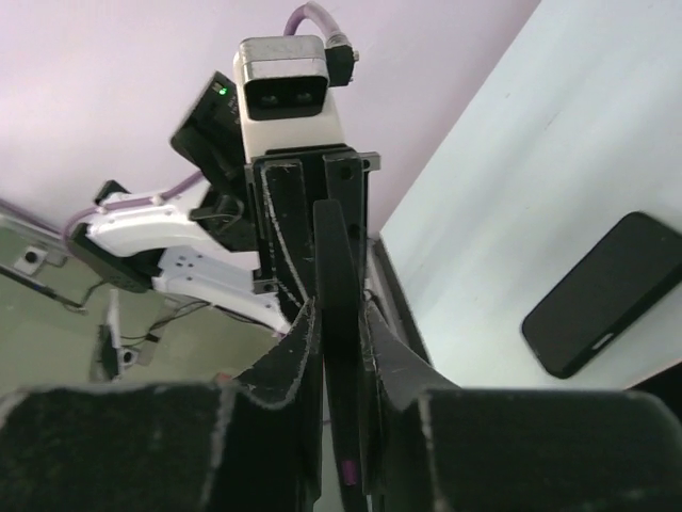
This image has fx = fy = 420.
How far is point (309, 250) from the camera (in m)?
0.23
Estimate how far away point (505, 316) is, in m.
0.45
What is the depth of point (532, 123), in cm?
55.3
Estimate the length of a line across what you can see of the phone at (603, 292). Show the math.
Physical size ~ 7.1 cm
Endpoints: (576, 265), (633, 322)
Size in the image = sqrt((633 - 576)**2 + (322 - 265)**2) = 81 px
